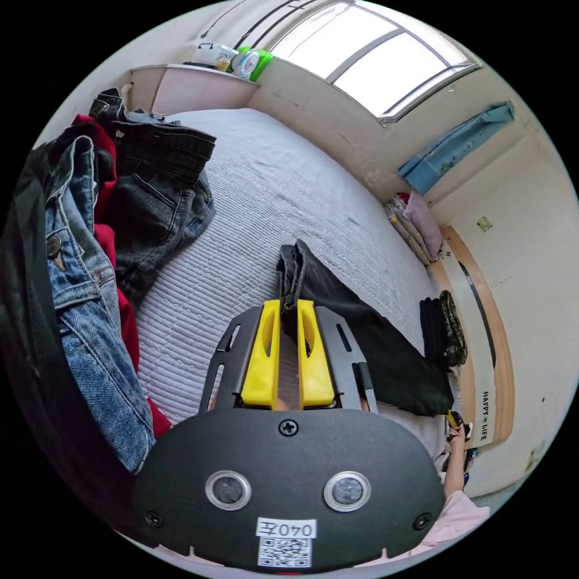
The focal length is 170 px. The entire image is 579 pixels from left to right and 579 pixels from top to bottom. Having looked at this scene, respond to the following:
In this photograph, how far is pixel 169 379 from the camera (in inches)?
7.74

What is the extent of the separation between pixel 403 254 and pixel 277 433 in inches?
66.14

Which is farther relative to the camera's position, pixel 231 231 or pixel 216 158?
pixel 216 158

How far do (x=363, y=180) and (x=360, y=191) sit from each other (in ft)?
1.857

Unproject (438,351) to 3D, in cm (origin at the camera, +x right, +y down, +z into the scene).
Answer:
(86.7, 32.9, 73.7)

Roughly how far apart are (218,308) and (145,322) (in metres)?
0.131

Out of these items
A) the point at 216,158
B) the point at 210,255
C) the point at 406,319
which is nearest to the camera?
the point at 210,255

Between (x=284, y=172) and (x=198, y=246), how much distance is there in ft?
2.106

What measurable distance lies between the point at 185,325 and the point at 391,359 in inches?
24.04

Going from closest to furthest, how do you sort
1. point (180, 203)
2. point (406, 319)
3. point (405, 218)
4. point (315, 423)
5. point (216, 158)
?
point (315, 423) < point (180, 203) < point (216, 158) < point (406, 319) < point (405, 218)

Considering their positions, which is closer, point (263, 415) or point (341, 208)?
point (263, 415)

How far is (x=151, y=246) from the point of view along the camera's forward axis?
0.208 metres

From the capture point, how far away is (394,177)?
5.183 ft

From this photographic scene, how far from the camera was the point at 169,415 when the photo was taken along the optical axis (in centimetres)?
17.1

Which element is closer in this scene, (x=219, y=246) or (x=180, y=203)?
(x=180, y=203)

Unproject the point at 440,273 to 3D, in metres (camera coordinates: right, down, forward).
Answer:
(1.792, -0.266, 1.555)

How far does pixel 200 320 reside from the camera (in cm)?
26.4

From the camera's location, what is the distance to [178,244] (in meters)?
0.265

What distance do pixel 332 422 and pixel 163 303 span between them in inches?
11.74

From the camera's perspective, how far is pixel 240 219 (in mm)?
415

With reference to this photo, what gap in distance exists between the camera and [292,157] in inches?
34.15

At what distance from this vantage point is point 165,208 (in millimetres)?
218

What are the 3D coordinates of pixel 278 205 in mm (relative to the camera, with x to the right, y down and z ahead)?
(-41, -308, 536)
